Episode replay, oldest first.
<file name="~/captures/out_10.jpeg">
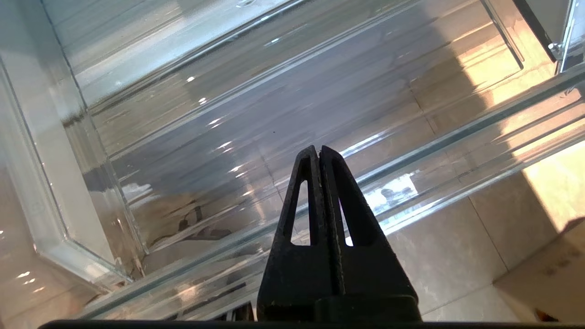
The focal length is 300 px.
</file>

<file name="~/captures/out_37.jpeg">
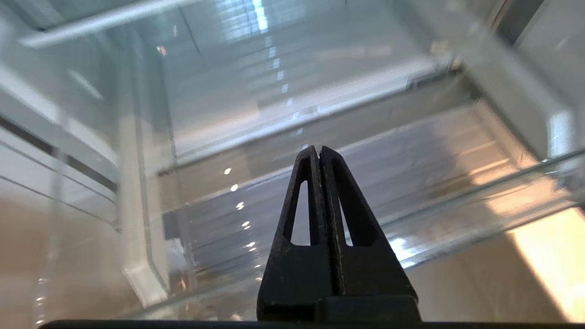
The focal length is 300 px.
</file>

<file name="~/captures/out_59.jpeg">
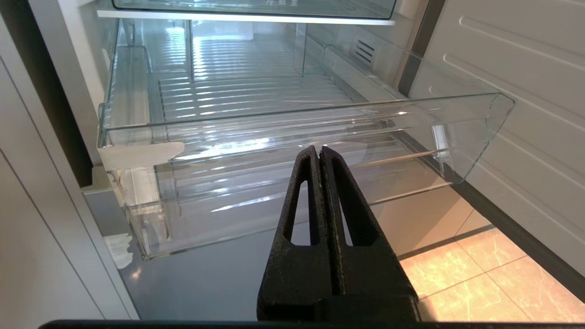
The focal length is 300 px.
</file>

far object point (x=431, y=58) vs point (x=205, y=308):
point (x=205, y=308)
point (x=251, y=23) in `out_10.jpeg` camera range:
331 mm
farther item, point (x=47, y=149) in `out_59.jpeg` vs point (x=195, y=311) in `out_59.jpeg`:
point (x=195, y=311) in `out_59.jpeg`
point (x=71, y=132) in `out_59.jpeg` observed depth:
443 mm
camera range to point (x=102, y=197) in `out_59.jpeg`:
438 mm
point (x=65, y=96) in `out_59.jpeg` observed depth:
413 mm
